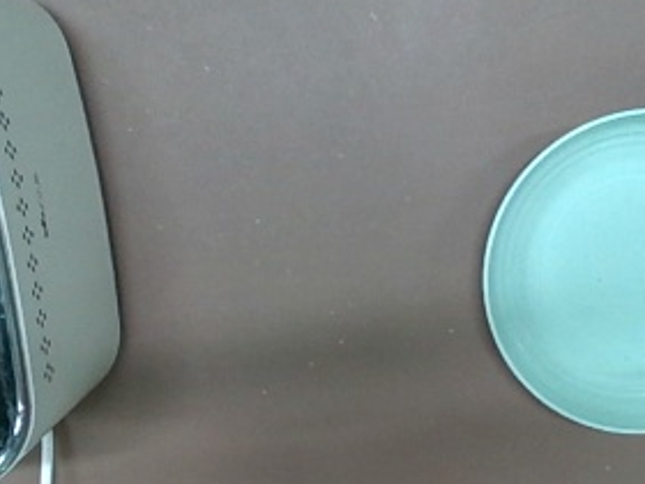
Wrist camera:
Question: how about the point at 427,409, is it farther than 410 mm from the camera
(yes/no)
Answer: Yes.

Question: what depth is the point at 233,14 at
Answer in millimetres.
Answer: 545

Question: Let me know the depth of the point at 332,134. Answer in millimetres.
Answer: 552

Question: At what distance from the camera does the point at 325,445 appear (millimetres)?
Answer: 576

